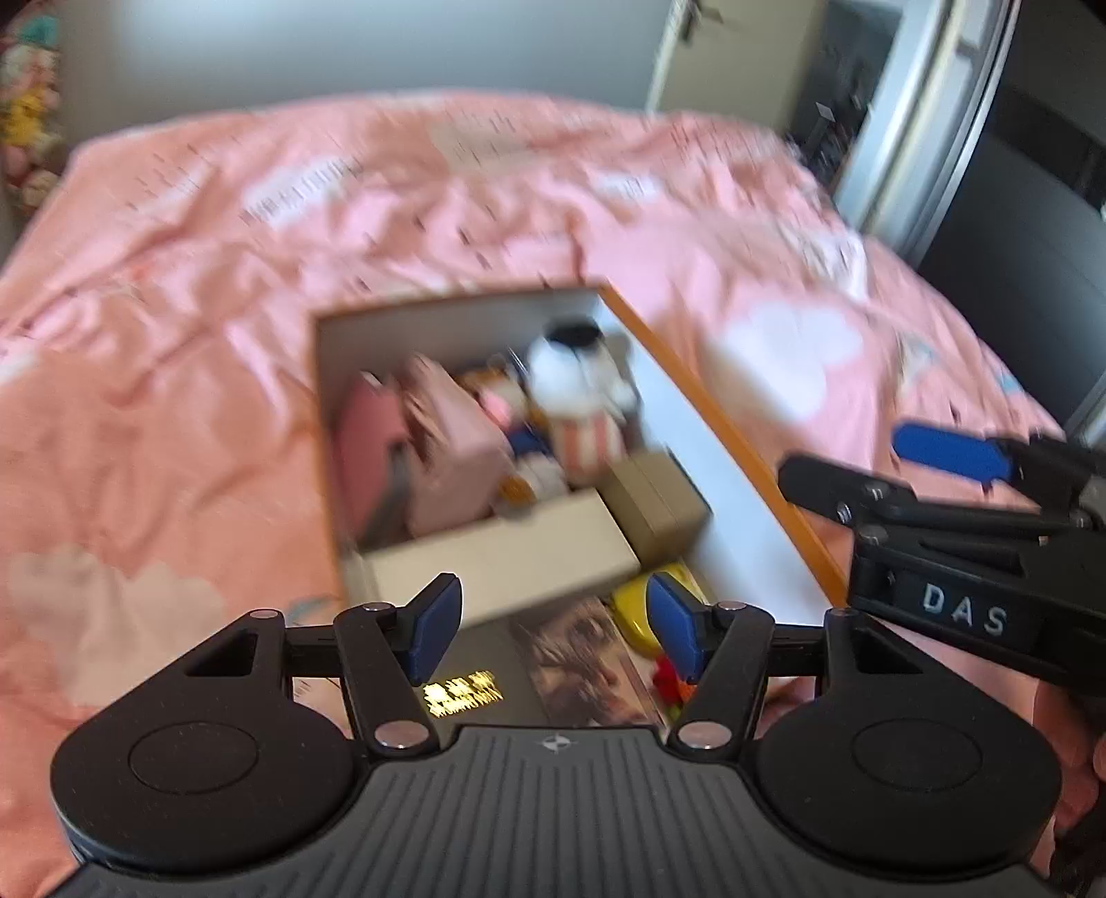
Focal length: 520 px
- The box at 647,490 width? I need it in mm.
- approximately 52 millimeters
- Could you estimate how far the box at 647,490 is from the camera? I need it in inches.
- approximately 12.2 inches
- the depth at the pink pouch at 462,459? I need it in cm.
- approximately 27.8 centimeters
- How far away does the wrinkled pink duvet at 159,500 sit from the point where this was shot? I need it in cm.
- approximately 26.9 centimeters
